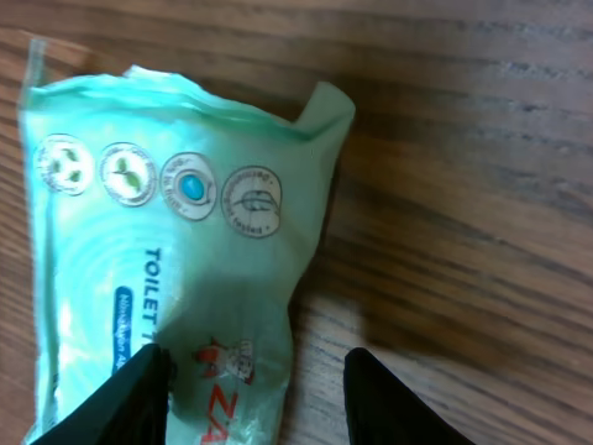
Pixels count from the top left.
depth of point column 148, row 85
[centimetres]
8 cm.
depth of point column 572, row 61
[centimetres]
8 cm.
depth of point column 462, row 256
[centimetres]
10 cm.
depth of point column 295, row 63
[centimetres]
10 cm.
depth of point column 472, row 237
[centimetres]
9 cm.
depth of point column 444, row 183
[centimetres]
9 cm.
